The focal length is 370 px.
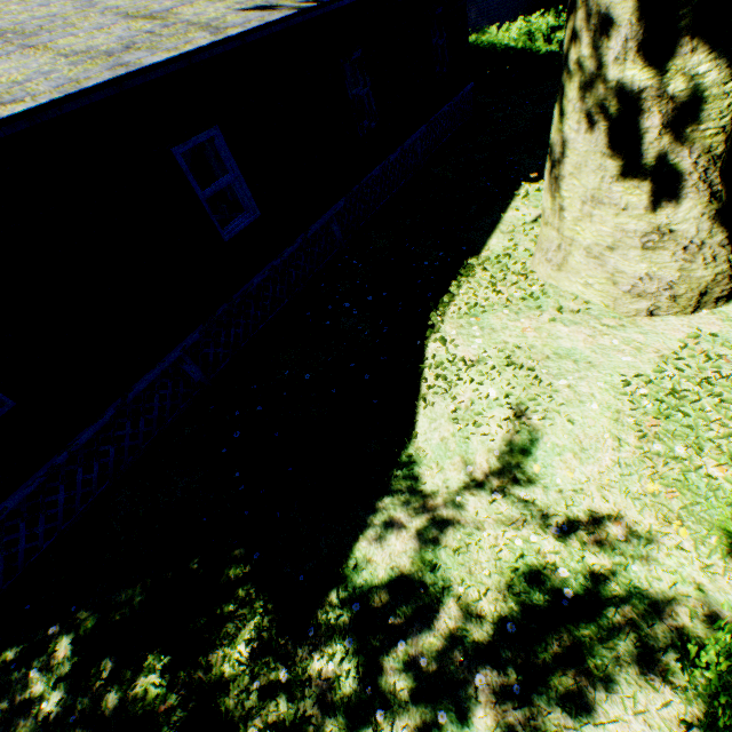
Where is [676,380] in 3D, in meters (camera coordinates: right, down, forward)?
(3.39, 0.16, 3.99)

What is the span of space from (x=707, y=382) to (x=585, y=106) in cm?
340

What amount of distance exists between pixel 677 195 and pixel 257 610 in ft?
21.5

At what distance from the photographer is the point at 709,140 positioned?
3822 millimetres

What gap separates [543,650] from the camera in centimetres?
315

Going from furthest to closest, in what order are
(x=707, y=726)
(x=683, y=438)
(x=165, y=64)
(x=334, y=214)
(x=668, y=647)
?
(x=334, y=214)
(x=165, y=64)
(x=683, y=438)
(x=668, y=647)
(x=707, y=726)

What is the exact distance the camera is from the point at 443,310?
5.64m

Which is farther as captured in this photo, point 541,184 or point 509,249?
point 541,184

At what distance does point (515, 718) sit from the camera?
294 cm

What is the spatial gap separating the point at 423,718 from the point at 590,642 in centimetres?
155

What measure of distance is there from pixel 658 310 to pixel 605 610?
141 inches

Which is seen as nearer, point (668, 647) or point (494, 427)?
point (668, 647)

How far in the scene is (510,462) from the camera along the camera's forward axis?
425 cm

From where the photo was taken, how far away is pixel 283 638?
379 cm

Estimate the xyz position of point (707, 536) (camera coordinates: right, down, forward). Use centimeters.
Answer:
(304, 152, 326)

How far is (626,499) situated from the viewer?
12.0ft

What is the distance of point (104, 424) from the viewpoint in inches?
229

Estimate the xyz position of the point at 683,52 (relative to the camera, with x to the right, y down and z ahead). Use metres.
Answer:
(3.05, -3.02, 3.52)

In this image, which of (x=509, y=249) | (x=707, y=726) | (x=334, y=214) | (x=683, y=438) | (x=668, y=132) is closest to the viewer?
(x=707, y=726)

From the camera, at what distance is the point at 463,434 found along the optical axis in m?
4.60

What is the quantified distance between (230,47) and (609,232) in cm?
563

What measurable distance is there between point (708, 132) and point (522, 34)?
56.2ft
